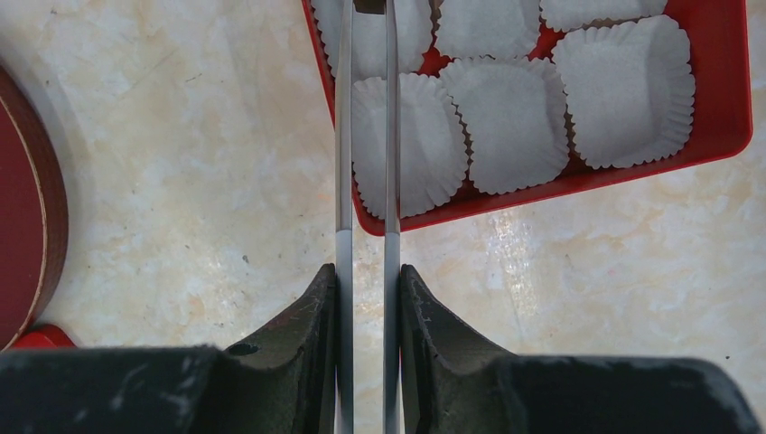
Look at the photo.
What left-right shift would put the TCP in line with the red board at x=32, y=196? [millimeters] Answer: Something like 250 millimeters to the left.
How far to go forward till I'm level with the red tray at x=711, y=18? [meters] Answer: The red tray at x=711, y=18 is 0.122 meters ahead.
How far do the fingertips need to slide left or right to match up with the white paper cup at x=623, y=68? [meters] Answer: About 0.151 meters to the right.
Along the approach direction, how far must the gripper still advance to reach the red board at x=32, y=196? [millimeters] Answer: 114 millimeters in the pointing direction.
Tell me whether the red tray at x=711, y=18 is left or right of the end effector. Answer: Pretty sure it's right.
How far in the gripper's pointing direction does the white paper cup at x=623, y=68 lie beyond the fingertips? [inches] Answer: Around 5.6 inches forward.
